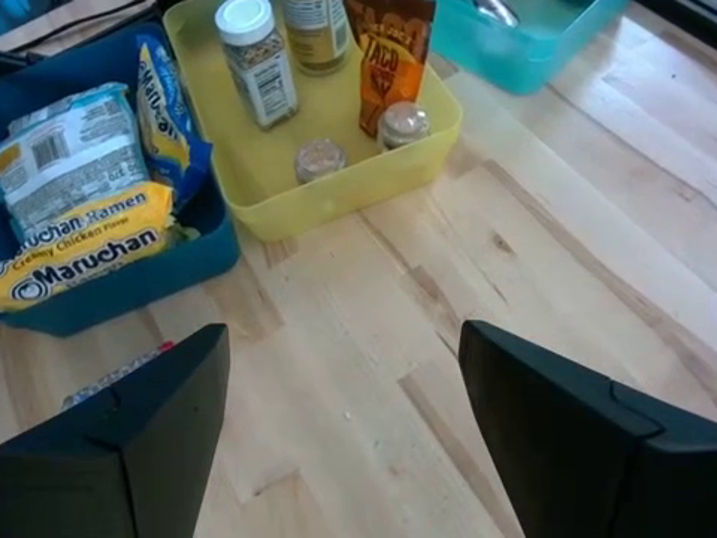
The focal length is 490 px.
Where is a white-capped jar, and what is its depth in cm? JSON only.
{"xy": [254, 44], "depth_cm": 36.8}
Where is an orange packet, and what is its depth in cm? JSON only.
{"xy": [396, 51], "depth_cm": 36.2}
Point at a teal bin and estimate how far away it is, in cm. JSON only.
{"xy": [519, 54], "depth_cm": 39.2}
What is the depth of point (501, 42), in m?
0.397
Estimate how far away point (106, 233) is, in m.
0.301
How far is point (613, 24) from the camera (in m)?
0.457
